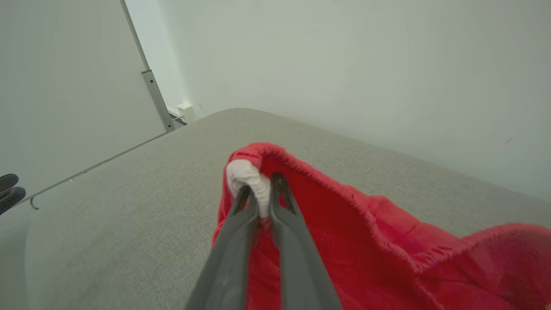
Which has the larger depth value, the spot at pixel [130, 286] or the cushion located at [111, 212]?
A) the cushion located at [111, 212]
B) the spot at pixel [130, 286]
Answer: A
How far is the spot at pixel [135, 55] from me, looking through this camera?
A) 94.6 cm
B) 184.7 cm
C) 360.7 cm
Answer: A
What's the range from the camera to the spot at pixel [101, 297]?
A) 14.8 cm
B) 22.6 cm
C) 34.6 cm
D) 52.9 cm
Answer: B
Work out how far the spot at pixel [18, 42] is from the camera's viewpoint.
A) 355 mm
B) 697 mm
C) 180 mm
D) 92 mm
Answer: B
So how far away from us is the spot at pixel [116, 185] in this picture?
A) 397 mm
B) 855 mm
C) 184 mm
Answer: A
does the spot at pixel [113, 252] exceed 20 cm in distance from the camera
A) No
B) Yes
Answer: B
